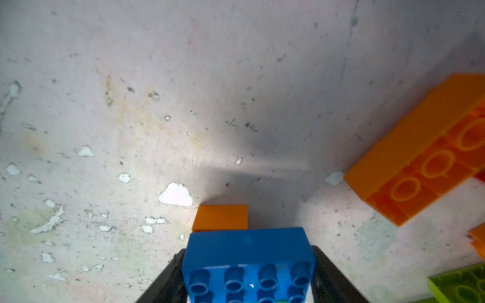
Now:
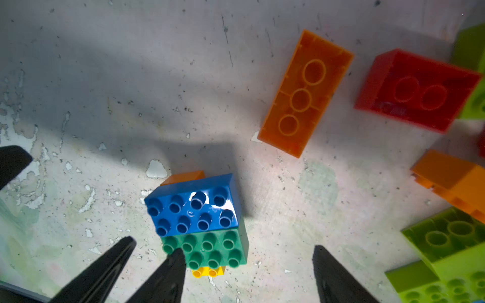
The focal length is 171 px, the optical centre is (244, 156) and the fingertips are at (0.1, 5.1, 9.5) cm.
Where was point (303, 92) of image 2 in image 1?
[446, 156]
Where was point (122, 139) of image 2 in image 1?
[126, 146]
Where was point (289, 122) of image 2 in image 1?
[407, 187]
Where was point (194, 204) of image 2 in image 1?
[266, 284]
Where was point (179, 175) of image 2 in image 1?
[216, 212]
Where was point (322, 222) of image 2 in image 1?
[362, 266]
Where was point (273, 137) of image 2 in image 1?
[379, 199]
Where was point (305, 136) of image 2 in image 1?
[419, 206]
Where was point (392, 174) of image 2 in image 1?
[450, 233]
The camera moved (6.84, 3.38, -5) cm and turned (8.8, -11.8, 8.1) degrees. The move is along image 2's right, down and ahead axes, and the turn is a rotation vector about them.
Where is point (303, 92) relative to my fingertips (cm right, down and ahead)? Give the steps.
Same point in image 1: (446, 156)
Lens distortion: small
Corrected for the turn = (446, 156) rotated by (-8.8, 11.8, -8.1) degrees = (558, 145)
Disparity in x = 558 − 303 = 255 px
Pixels from centre = 558 − 244 = 314 px
Depth = (focal length × move right − pixels from centre × move ahead) ÷ disparity = (171 × 6.84 − 314 × (-5)) ÷ 255 = (1169.64 − (-1570)) ÷ 255 = 2739.64 ÷ 255 = 10.7 cm
Right of the camera ≈ 3.7 cm
Down from the camera ≈ -3.7 cm
Offset = (right, down, depth) − fingertips = (3.7, -3.7, 10.7) − (0.1, 5.1, 9.5) = (3.6, -8.8, 1.2) cm
Would the fingertips close on that exact spot? no
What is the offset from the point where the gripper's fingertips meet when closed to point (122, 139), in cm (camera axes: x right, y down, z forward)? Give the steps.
Same point in image 1: (126, 146)
Lens distortion: small
Corrected for the turn = (126, 146) rotated by (-8.8, 11.8, -8.1) degrees = (173, 185)
Disparity in x = 173 − 122 = 51 px
Pixels from centre = 173 − 244 = -71 px
Depth = (focal length × move right − pixels from centre × move ahead) ÷ disparity = (171 × 6.84 − (-71) × (-5)) ÷ 51 = (1169.64 − 355) ÷ 51 = 814.64 ÷ 51 = 16.0 cm
Right of the camera = (x − centre x) × depth ÷ focal length = (122 − 244) × 16.0 ÷ 171 = -11.4 cm
Down from the camera = (y − centre y) × depth ÷ focal length = (139 − 156) × 16.0 ÷ 171 = -1.6 cm
Offset = (right, down, depth) − fingertips = (-11.4, -1.6, 16.0) − (0.1, 5.1, 9.5) = (-11.5, -6.7, 6.5) cm
Would the fingertips close on that exact spot? no
